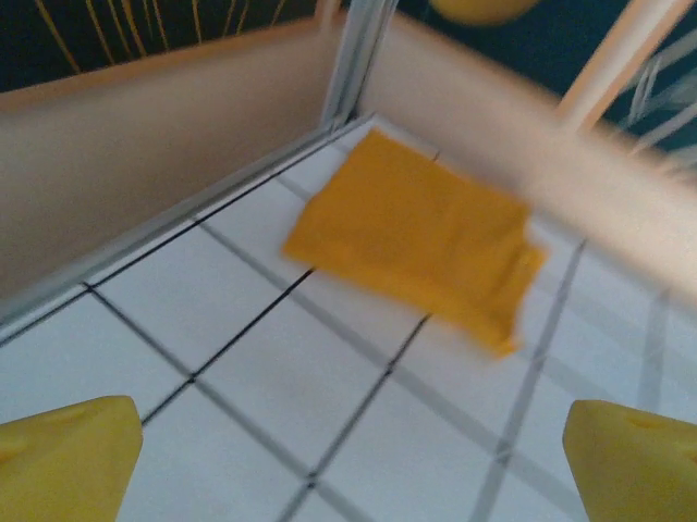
* **left/right shift for the orange t-shirt at (414, 234):** right 61 millimetres
* **the orange t-shirt at (414, 234) forward separation from the fingertips along the gripper's pointing direction:** 308 millimetres
